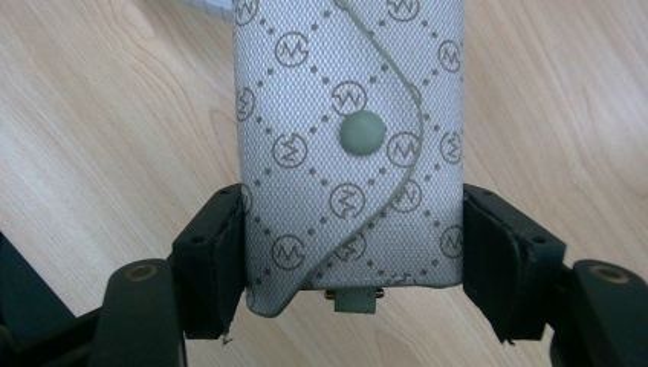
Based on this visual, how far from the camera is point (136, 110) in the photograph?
194 millimetres

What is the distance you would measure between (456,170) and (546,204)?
0.681 feet

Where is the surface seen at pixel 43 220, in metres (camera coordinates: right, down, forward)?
(-0.159, 0.021, 0.187)

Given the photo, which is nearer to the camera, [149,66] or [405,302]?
[149,66]

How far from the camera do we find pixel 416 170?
0.238 feet

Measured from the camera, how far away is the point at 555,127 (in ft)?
0.775

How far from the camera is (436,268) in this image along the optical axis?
0.076 meters

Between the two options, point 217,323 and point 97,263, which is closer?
point 217,323

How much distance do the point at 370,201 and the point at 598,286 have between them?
4.3cm

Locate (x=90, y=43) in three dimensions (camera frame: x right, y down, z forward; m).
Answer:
(-0.133, -0.081, 0.189)

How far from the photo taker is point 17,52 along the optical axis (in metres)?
0.184

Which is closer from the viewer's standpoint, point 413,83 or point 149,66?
point 413,83

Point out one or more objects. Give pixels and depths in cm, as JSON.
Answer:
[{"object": "patterned key pouch", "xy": [347, 130], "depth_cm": 6.9}]

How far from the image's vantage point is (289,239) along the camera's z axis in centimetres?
7.3

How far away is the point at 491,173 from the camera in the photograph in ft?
0.753

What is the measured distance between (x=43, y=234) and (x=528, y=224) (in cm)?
23.5

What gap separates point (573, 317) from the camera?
0.194ft

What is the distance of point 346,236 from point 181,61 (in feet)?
0.575
